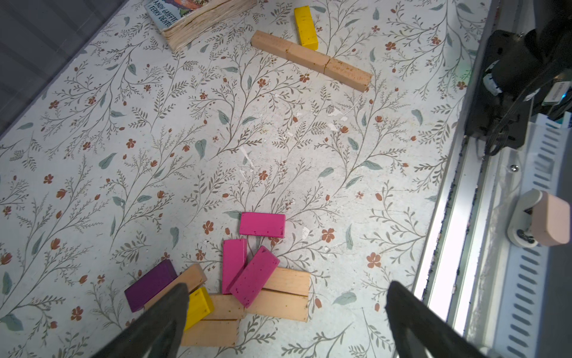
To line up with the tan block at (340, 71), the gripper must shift right.
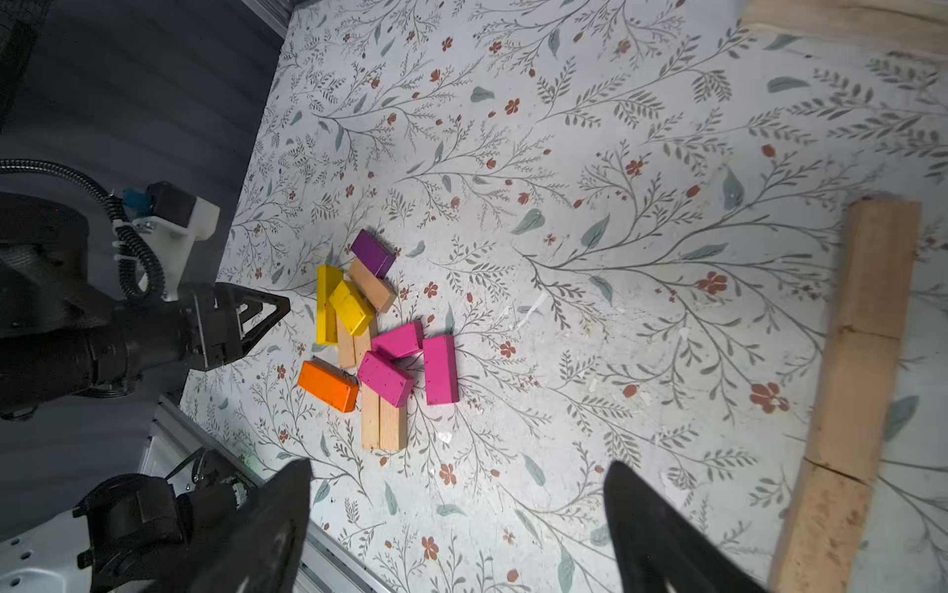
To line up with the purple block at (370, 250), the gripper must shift left.
